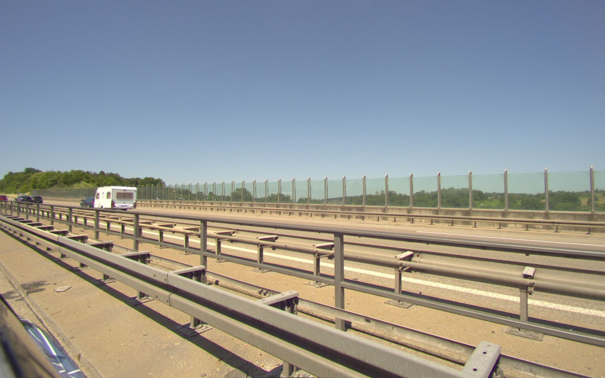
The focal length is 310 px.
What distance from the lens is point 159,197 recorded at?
51054 mm

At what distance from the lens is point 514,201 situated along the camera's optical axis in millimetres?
19361

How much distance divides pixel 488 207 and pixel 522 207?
1762 mm

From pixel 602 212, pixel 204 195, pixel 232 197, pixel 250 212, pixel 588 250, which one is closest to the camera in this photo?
pixel 588 250

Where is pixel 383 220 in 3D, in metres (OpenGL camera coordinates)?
(6.75, -2.45, -24.59)

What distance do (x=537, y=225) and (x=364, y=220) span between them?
1111cm

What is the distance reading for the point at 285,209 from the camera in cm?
3170

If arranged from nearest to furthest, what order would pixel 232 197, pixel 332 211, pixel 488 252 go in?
1. pixel 488 252
2. pixel 332 211
3. pixel 232 197

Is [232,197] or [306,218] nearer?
[306,218]

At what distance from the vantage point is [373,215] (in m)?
24.0

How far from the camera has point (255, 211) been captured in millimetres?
33231

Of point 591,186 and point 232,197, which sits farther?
point 232,197

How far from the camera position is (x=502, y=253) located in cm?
950

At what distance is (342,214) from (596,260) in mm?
17912

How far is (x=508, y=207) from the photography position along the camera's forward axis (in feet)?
63.7

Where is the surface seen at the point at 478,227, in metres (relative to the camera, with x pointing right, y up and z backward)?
(11.20, -2.41, -19.49)

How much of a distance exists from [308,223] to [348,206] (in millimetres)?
5704

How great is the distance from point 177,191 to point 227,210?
13307 mm

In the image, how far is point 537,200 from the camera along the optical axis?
1849 centimetres

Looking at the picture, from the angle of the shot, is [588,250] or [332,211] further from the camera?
[332,211]

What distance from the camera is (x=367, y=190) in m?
26.2

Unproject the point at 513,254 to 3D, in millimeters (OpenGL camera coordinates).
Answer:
(6453, -1929, -9400)

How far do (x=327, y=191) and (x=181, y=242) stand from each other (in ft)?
63.9
